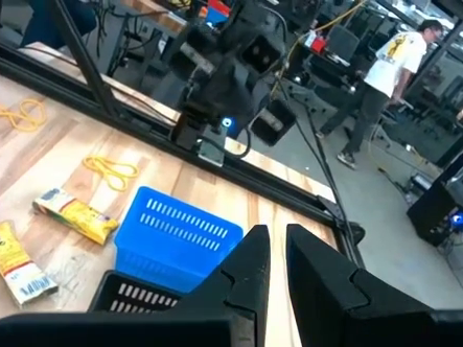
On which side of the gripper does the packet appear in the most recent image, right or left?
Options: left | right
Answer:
left
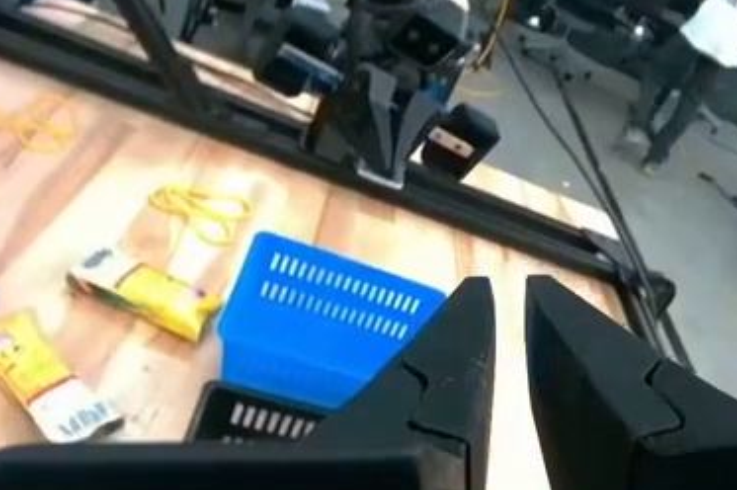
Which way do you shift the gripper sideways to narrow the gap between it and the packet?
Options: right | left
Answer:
left
